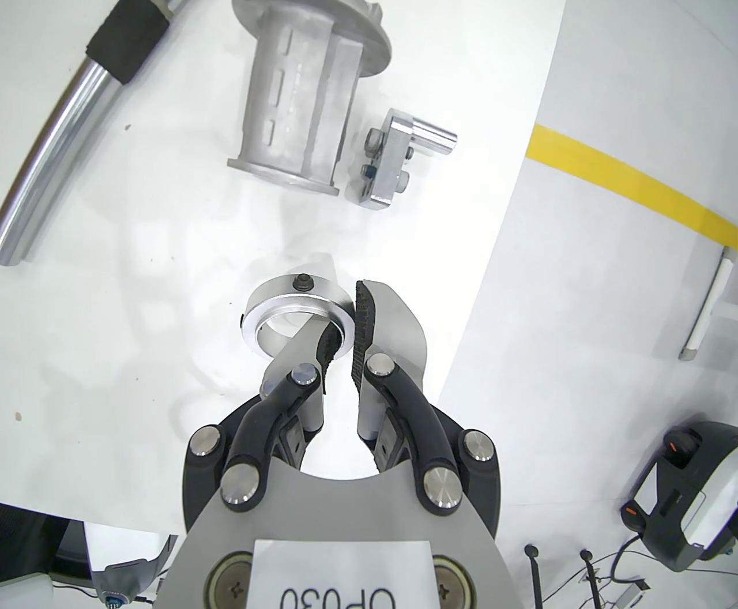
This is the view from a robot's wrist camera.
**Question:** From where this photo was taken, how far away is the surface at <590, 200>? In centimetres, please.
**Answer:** 85.2 centimetres.

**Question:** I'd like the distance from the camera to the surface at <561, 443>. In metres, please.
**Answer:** 1.096 metres.

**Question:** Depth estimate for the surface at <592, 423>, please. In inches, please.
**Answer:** 43.4 inches.

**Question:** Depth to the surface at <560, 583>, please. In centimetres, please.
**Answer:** 141.8 centimetres.

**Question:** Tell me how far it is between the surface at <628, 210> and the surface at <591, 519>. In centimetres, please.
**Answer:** 155.7 centimetres.

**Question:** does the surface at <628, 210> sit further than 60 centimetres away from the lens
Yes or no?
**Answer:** Yes.

